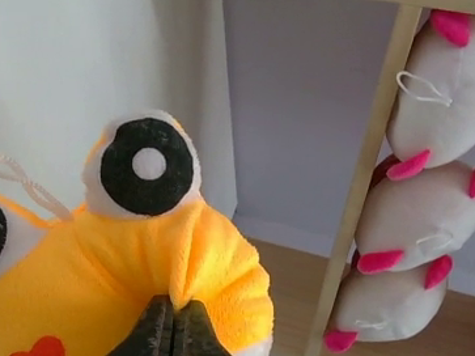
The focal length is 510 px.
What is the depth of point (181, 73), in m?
0.547
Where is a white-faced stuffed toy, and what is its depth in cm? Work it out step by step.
Pixel: (454, 79)
Endpoints: (435, 167), (465, 15)
Apparent size = √((465 − 435)² + (167 − 15)²) = 155 px
Real size ≈ 10.9 cm
Distance from the camera = focal length × real size ÷ apparent size = 510 × 10.9 ÷ 155 = 35.9 cm
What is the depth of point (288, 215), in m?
1.008
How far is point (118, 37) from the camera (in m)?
0.400
